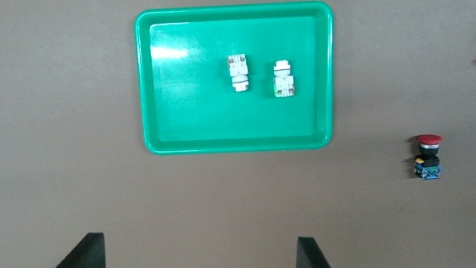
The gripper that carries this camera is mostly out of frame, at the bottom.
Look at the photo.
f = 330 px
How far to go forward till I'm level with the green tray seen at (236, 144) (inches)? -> ~17.3 in
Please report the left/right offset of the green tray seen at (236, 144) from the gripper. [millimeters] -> Right by 36 mm
